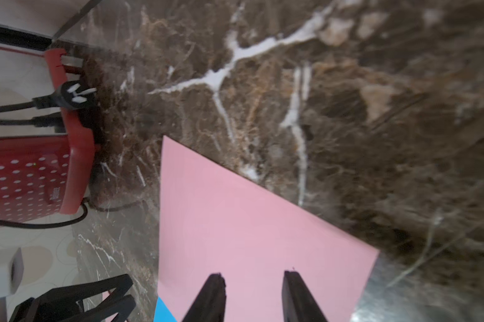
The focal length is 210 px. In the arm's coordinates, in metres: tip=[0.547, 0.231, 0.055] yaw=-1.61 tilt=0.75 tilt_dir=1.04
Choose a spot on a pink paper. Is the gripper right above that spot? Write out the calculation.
Pink paper: at (234, 232)
Going straight down, the gripper lands at: (295, 248)
Error right in the image ≈ -0.050 m
Error up in the image ≈ -0.004 m
Image right, in the arm's axes = (cos(yaw), sin(yaw)) = (cos(-1.61), sin(-1.61)) = (-0.039, -0.999)
Image up, in the arm's axes = (-sin(yaw), cos(yaw)) = (0.999, -0.039)
Move = error right · image right + error up · image up = -0.050 · (-0.039, -0.999) + (-0.004) · (0.999, -0.039) = (-0.002, 0.050) m
Target = tip + move = (0.547, 0.231) + (-0.002, 0.050) = (0.545, 0.281) m
Distance to move = √((-0.002)² + 0.050²) = 0.050 m
Lined up (within 0.02 m)? 0.050 ≥ 0.02, so no
